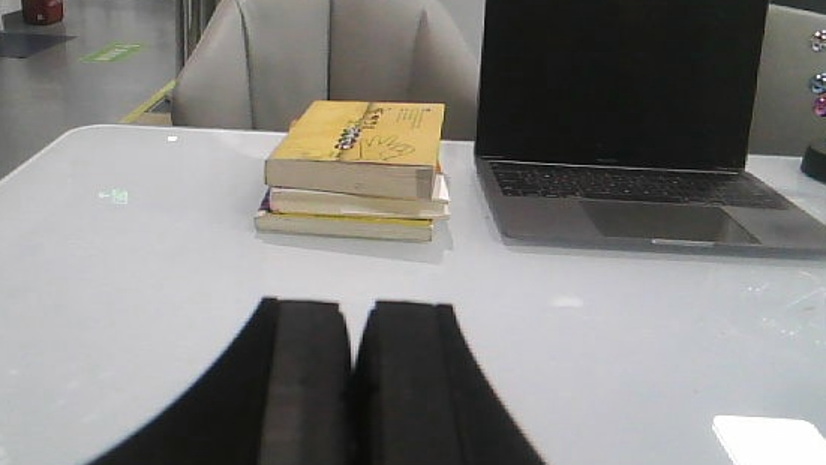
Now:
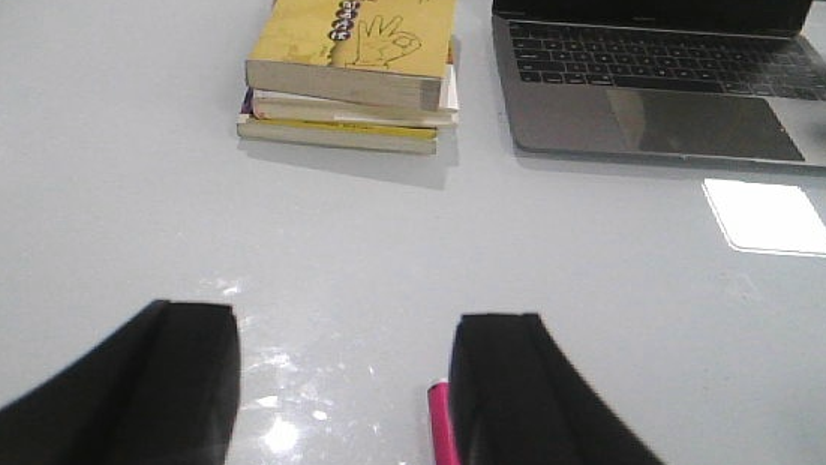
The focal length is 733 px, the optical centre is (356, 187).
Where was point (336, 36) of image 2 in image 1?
[342, 147]
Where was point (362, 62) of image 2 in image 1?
[364, 159]
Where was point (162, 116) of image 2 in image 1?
[188, 218]
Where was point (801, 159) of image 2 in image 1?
[758, 243]
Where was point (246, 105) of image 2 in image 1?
[263, 204]
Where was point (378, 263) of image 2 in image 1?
hidden
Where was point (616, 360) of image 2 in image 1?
[610, 372]
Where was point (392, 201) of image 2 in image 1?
[394, 271]
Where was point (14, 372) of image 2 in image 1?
[50, 378]
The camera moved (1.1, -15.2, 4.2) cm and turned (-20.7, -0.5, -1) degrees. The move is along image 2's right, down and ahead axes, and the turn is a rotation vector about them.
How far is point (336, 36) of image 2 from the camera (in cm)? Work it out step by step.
Same point in image 1: (342, 147)
Lens distortion: small
Without the rotation = (342, 147) rotated by (20.7, 0.5, 1) degrees = (351, -137)
Disparity in y = -137 - 36 = -173 px
Pixels from centre = -137 - 187 = -324 px
Depth = (focal length × move down - pixels from centre × move ahead) / disparity = (733 × (-15.2) - (-324) × 4.2) / (-173) = (-11141.6 - (-1360.8)) / (-173) = -9780.8 / (-173) = 56.5 cm
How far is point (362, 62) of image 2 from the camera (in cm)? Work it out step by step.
Same point in image 1: (364, 159)
Lens distortion: small
Without the rotation = (364, 159) rotated by (20.7, 0.5, 1) degrees = (374, -122)
Disparity in y = -122 - 62 = -184 px
Pixels from centre = -122 - 187 = -309 px
Depth = (focal length × move down - pixels from centre × move ahead) / disparity = (733 × (-15.2) - (-309) × 4.2) / (-184) = (-11141.6 - (-1297.8)) / (-184) = -9843.8 / (-184) = 53.5 cm
